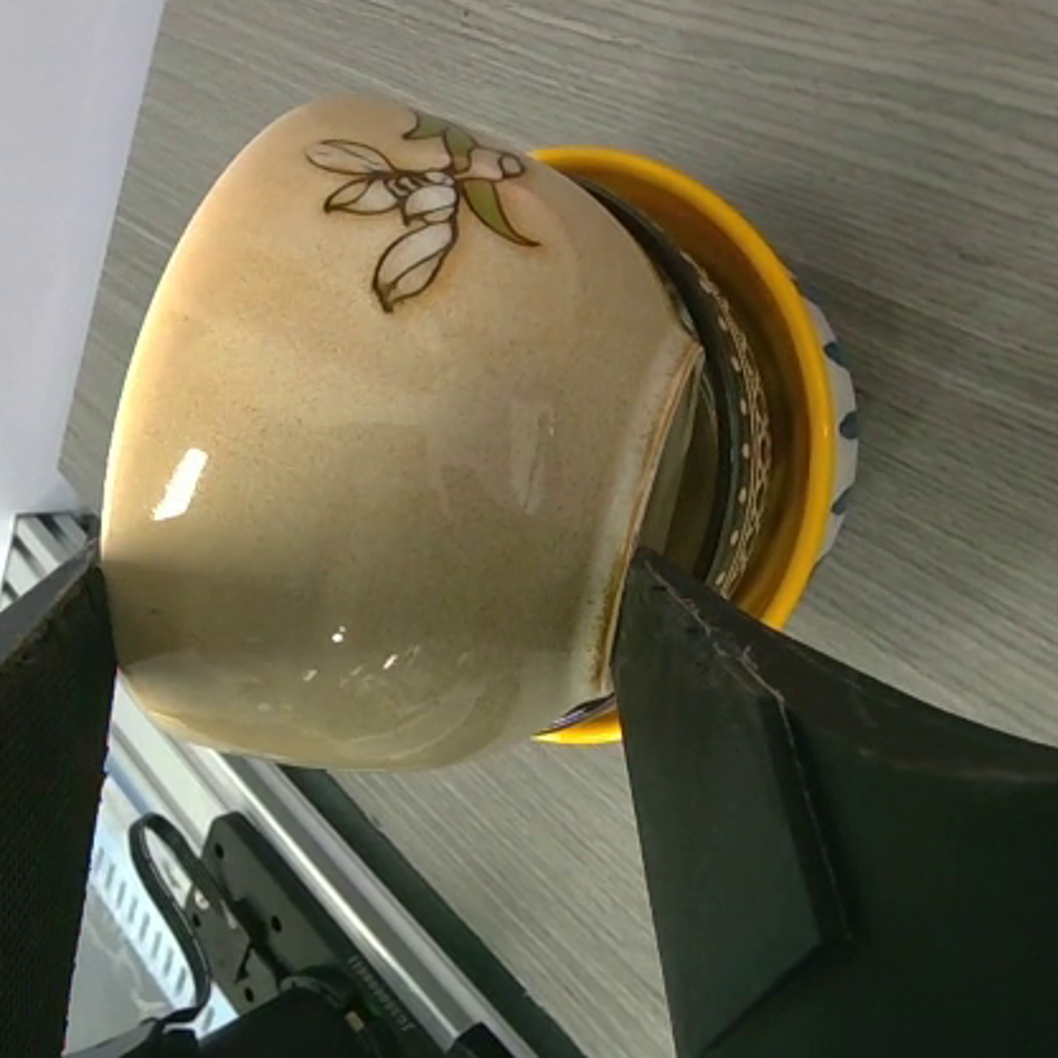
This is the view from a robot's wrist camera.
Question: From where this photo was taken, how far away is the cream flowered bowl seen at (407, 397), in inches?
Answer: 4.8 in.

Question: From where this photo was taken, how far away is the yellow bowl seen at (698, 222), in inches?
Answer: 7.4 in.

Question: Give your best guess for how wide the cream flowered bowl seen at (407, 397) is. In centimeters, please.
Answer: 7.1 cm.

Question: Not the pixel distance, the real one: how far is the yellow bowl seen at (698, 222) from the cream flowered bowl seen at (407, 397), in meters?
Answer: 0.092 m.

